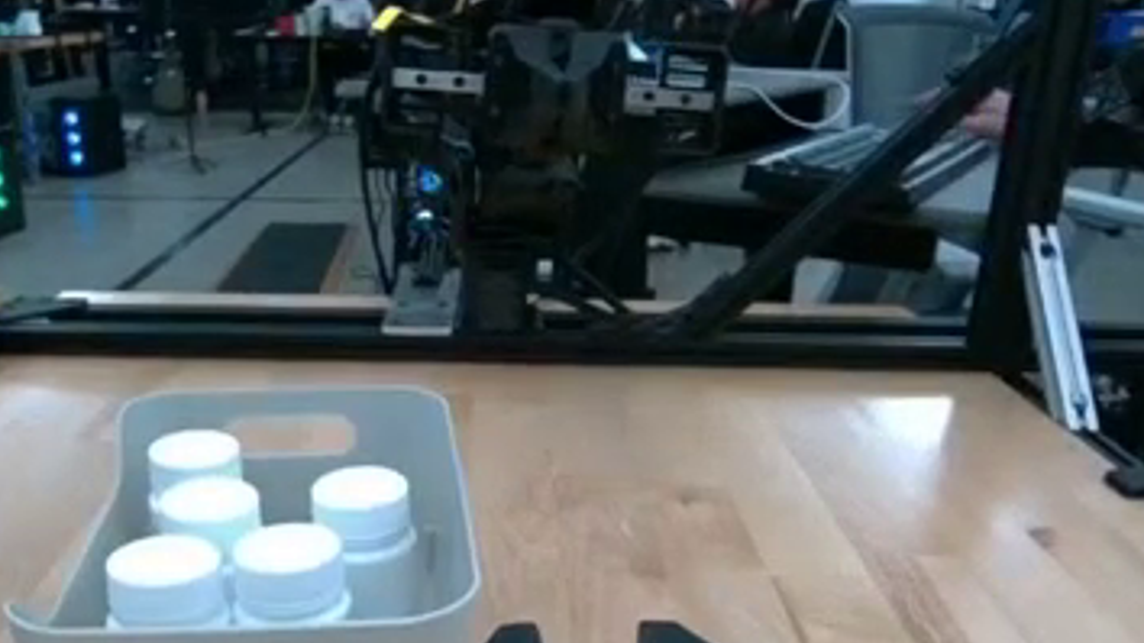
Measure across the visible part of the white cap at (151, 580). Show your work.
True size ≈ 3.5 cm
Endpoints: (107, 583), (220, 577)
Size in the image = sqrt((220 - 107)^2 + (583 - 577)^2) = 113 px
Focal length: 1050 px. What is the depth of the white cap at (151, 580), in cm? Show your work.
Distance from the camera = focal length * true size / size in the image = 1050 * 3.5 / 113 = 32.5 cm
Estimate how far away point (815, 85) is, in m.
1.31
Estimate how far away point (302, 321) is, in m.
0.81
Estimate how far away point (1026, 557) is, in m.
0.51
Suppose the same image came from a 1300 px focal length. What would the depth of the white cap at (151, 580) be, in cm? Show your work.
Distance from the camera = focal length * true size / size in the image = 1300 * 3.5 / 113 = 40.3 cm
